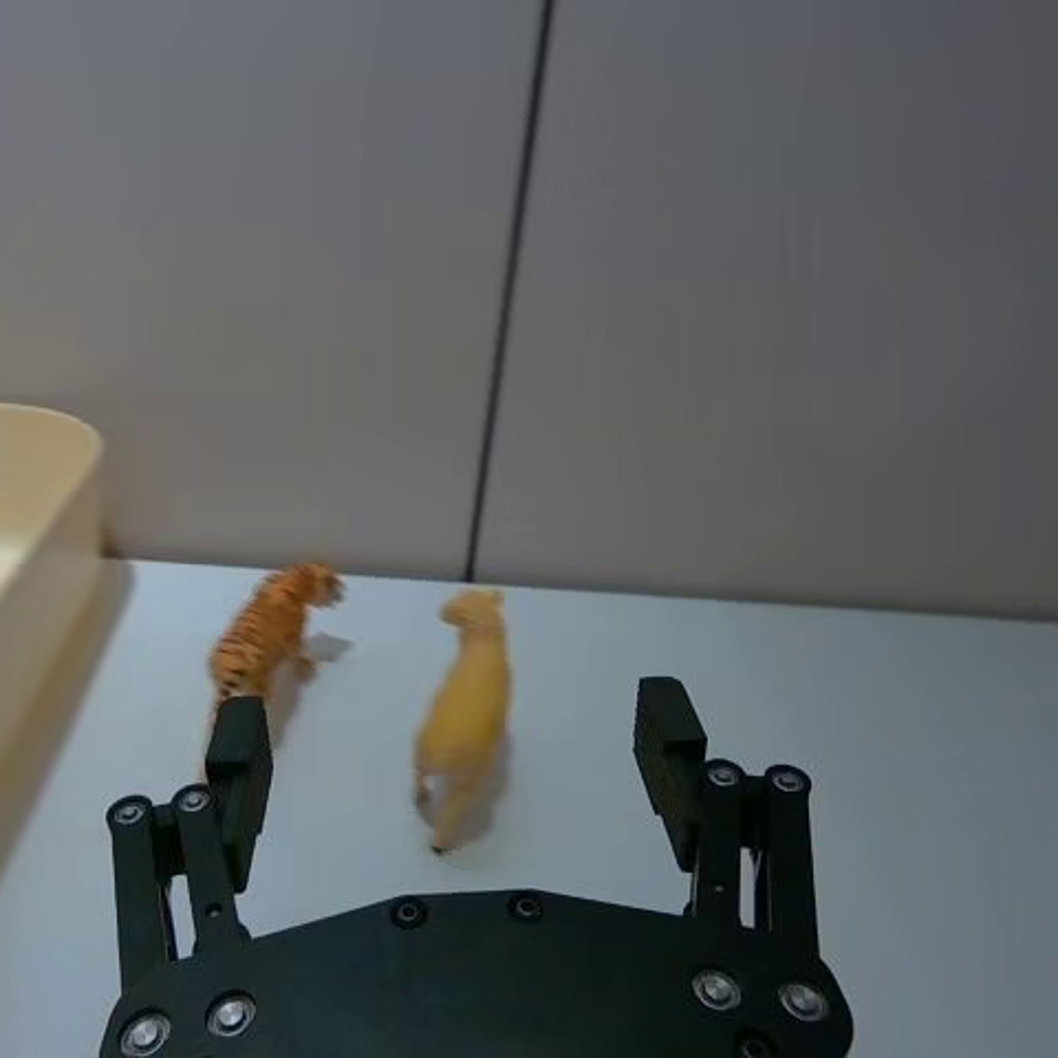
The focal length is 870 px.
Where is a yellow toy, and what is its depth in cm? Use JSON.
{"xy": [463, 713], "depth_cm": 30.6}
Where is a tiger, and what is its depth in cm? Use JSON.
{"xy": [272, 627], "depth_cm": 34.9}
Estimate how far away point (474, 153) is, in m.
0.391
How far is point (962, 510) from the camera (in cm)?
48.8
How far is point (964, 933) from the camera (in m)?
0.331
